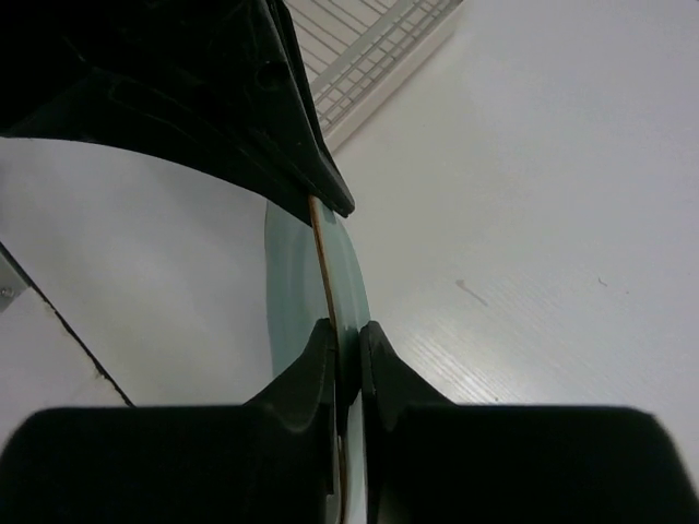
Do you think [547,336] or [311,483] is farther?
[547,336]

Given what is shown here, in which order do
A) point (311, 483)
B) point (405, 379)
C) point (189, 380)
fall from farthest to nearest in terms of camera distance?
point (189, 380) > point (405, 379) > point (311, 483)

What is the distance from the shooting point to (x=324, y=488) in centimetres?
9.4

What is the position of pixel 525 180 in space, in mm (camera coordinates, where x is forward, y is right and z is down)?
(414, 163, -84)

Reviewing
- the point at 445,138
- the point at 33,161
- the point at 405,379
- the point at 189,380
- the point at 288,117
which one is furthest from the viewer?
the point at 33,161

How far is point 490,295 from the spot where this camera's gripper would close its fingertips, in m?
0.27

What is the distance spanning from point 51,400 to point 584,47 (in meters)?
0.64

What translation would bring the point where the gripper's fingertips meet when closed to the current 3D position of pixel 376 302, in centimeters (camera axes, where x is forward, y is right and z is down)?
(25.2, 2.0, 1.2)

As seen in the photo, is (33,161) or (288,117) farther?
(33,161)

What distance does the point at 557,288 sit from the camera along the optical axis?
38.7cm

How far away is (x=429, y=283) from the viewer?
1.313 feet

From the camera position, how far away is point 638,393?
1.183 ft

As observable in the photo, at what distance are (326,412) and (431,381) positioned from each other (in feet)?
1.01

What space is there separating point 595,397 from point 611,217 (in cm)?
16.5

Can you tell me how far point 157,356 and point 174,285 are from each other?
70 mm

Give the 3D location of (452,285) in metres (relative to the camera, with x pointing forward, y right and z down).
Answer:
(0.398, 0.088, 0.017)

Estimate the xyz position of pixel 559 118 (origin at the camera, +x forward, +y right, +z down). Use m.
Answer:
(0.426, 0.202, -0.149)

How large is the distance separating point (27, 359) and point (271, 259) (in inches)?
10.33

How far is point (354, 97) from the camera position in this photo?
406 millimetres

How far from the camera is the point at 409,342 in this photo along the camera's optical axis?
1.280 ft

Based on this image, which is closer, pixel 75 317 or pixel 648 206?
pixel 648 206

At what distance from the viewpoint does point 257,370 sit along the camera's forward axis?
1.311ft

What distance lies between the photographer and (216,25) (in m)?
0.09

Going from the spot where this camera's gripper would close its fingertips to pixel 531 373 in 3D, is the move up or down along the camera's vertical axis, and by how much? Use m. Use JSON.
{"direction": "down", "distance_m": 0.071}

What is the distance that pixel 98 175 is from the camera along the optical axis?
0.47 meters

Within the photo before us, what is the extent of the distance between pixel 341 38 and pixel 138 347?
38.4cm

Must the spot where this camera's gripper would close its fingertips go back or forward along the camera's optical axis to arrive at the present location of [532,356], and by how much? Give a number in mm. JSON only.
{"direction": "forward", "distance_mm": 227}
